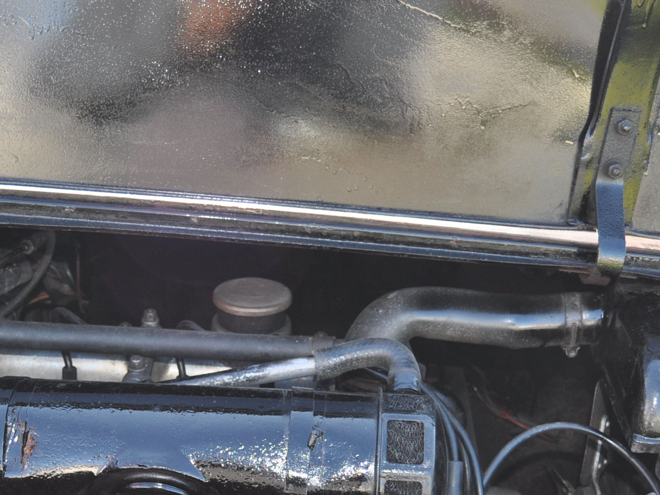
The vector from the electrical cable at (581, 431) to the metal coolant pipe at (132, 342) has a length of 43.8 centimeters.
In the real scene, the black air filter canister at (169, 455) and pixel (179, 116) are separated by 33.0 centimeters, point to point.
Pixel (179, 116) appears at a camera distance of 112.9 centimeters.
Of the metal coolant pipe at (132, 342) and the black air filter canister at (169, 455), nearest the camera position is the black air filter canister.
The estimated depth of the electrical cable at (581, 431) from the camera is 113.0 centimeters.
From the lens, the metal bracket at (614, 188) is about 111.5 centimeters away.
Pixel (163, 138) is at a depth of 113.7 centimeters.
